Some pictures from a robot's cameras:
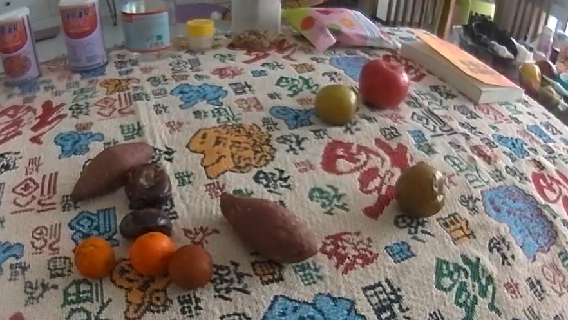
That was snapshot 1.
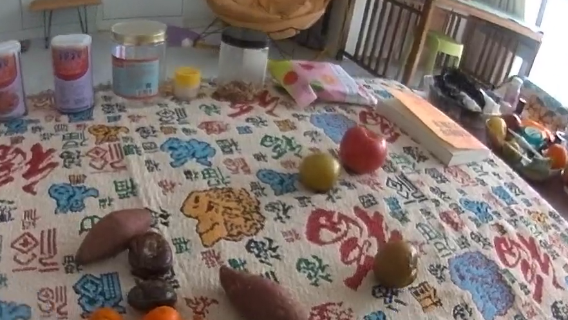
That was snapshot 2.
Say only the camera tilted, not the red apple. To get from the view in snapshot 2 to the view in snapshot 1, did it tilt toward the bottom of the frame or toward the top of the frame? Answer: toward the bottom of the frame
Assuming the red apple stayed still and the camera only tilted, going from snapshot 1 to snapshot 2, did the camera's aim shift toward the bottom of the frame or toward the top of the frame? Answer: toward the top of the frame
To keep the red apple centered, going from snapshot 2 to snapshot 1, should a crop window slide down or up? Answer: up
